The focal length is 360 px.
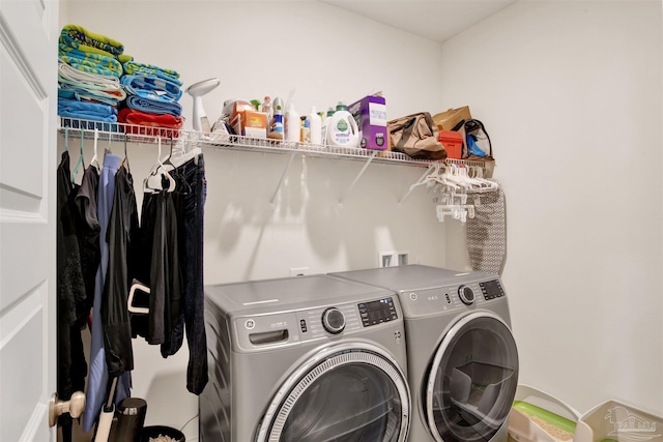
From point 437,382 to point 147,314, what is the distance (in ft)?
3.72

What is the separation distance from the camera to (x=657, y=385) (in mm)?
1703

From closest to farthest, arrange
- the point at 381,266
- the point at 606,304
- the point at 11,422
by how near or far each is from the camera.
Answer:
the point at 11,422
the point at 606,304
the point at 381,266

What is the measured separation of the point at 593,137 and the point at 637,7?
618 mm

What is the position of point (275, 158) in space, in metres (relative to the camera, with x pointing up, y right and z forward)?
(0.35, -0.32, 2.04)

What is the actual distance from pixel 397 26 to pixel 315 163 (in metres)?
1.20

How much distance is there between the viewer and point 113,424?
4.34 feet

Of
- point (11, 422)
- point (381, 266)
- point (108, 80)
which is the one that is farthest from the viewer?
point (381, 266)

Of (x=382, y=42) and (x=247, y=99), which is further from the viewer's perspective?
(x=382, y=42)

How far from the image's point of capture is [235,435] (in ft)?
3.68

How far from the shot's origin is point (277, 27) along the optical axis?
2057 mm

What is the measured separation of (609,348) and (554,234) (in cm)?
64

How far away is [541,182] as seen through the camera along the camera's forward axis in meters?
2.16

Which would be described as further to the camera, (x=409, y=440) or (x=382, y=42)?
(x=382, y=42)

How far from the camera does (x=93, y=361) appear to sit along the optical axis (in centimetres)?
114

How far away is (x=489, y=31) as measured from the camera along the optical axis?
2439 millimetres

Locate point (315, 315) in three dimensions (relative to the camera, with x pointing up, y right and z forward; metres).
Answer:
(-0.33, -0.06, 1.27)

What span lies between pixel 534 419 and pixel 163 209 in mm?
2136

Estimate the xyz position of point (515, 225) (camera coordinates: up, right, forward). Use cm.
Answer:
(-3, 116, 229)

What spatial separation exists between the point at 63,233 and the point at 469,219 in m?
2.28

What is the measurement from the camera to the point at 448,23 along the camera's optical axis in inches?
98.7

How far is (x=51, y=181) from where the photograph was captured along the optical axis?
2.24 feet

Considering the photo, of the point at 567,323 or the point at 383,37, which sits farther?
the point at 383,37
